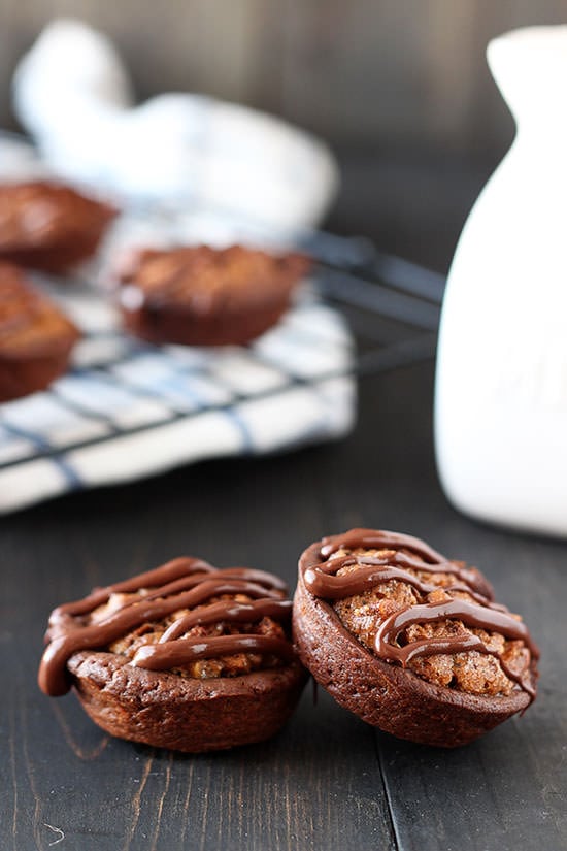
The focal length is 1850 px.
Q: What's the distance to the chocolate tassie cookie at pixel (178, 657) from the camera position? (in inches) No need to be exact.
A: 19
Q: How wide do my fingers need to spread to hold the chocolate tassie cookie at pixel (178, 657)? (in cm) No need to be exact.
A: 7
